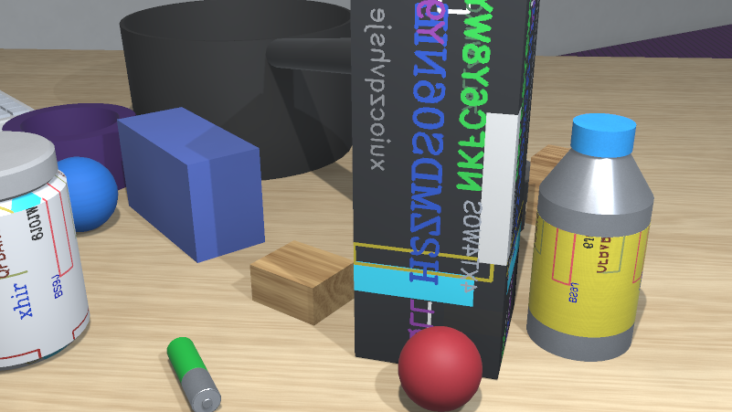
The distance from the camera to pixel [261, 263] is 463 mm.
The real-world distance between the block at [193, 182] and the pot at [249, 73] is approximately 144 mm.
Along the optical axis, the block at [193, 182] is offset behind the bottle at [590, 244] by 108 mm.
The estimated depth of the pot at [249, 73] from the camera is 608 mm.
